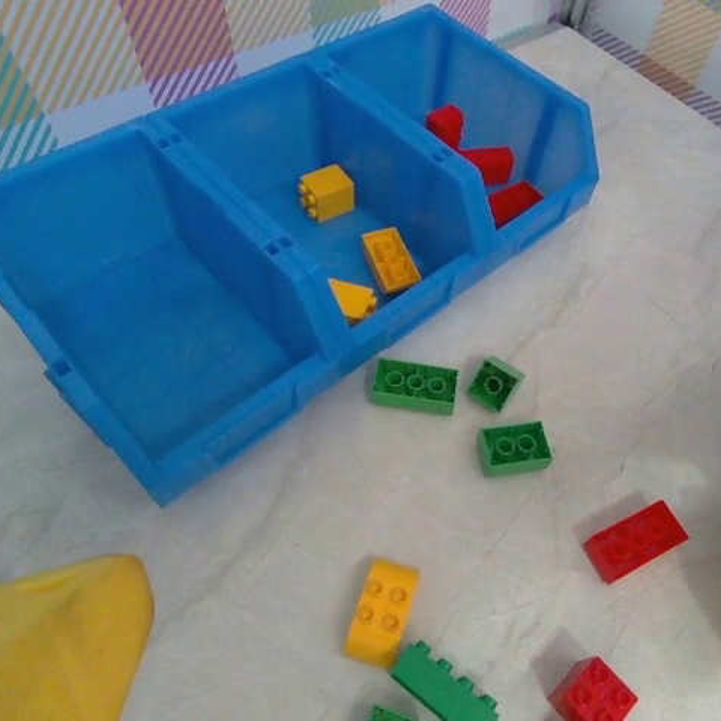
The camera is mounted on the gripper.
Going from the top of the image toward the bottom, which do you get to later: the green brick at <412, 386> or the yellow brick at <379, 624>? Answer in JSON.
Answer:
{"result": "the yellow brick"}
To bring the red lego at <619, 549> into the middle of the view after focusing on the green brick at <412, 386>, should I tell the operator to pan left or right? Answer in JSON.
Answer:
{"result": "right"}
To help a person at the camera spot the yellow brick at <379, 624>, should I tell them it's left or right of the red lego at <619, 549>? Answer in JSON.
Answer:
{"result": "left"}
